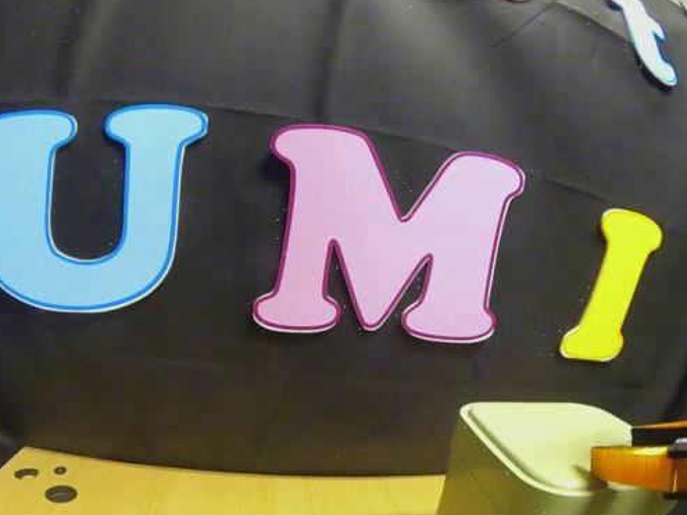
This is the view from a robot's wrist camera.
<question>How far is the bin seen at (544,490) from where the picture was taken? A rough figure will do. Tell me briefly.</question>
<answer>That's 10 in.</answer>
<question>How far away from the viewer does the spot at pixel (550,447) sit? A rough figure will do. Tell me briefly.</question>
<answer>Estimated at 12 in.</answer>
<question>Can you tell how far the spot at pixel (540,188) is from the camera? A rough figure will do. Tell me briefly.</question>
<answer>Depth: 25 in.</answer>
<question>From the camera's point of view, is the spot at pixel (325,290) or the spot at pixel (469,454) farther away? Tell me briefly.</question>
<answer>The more distant is the spot at pixel (325,290).</answer>
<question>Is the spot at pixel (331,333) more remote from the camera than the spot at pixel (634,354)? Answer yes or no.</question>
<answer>no</answer>
